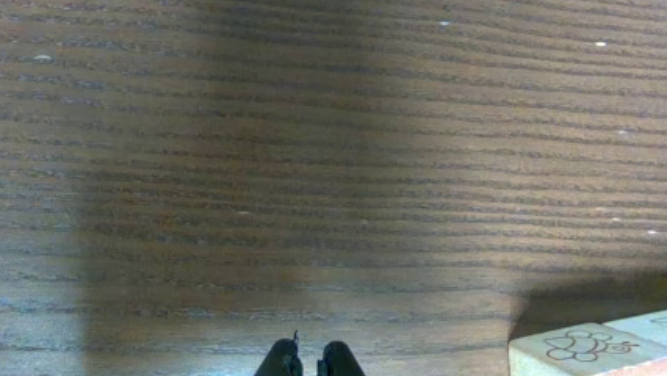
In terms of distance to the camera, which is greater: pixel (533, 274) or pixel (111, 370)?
pixel (533, 274)

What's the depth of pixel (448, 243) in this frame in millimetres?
139

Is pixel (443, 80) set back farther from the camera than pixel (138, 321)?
Yes

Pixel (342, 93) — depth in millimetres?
132

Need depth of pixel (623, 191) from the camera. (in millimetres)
155

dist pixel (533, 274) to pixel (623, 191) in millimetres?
39

